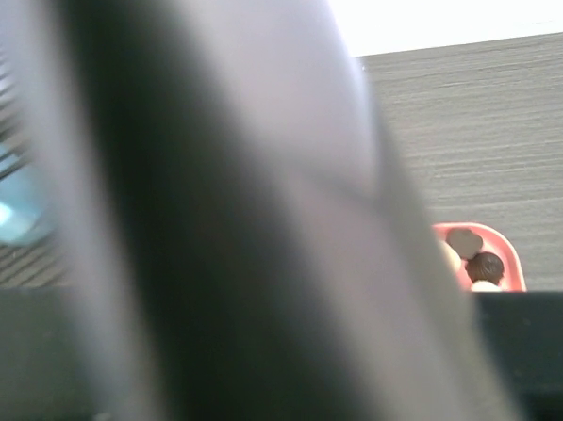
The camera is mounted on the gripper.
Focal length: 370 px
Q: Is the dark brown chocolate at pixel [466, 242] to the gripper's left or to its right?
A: right
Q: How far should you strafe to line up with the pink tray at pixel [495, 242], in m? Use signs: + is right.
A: 0.16
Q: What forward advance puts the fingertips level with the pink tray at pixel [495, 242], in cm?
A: 8
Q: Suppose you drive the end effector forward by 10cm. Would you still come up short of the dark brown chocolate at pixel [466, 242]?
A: No
